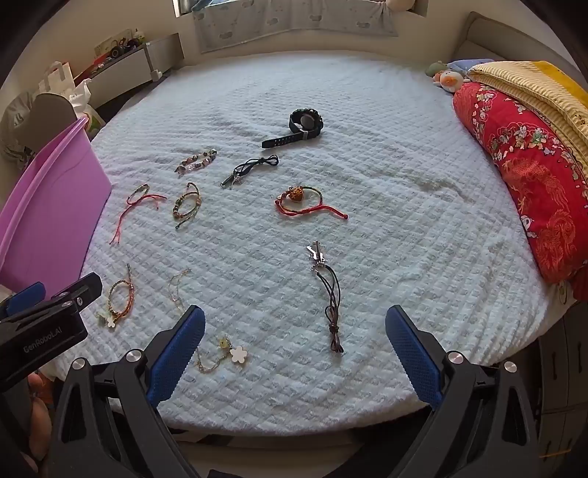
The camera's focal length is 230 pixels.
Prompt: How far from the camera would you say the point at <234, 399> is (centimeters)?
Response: approximately 19.8 centimeters

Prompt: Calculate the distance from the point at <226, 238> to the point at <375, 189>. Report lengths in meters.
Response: approximately 0.234 meters

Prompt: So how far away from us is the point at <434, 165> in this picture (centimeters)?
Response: approximately 37.1 centimeters

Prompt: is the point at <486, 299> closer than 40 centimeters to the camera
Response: yes

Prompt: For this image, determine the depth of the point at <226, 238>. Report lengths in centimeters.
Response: approximately 29.3 centimeters

